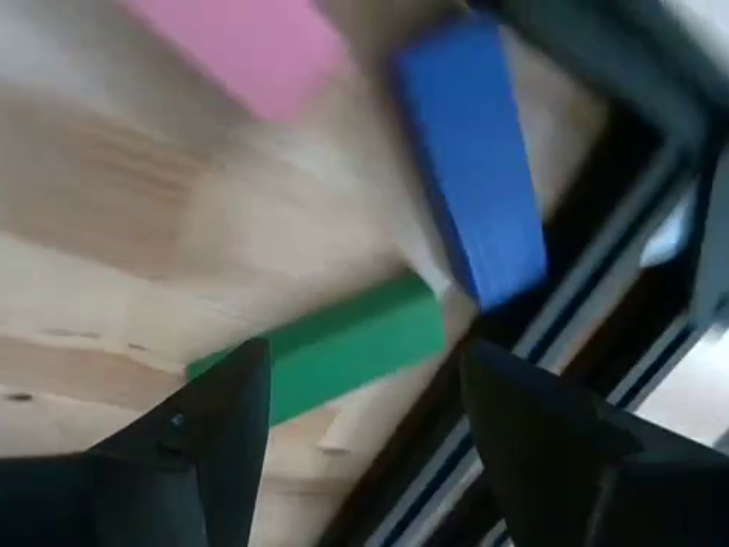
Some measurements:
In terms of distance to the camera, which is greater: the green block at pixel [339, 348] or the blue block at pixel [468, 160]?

the green block

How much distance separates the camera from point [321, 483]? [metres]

~0.185m

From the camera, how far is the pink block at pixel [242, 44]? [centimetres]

~9.5cm

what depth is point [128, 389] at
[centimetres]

~14.0cm

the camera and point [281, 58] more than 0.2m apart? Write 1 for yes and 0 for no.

0

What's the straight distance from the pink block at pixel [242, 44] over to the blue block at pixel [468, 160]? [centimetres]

~5.9cm

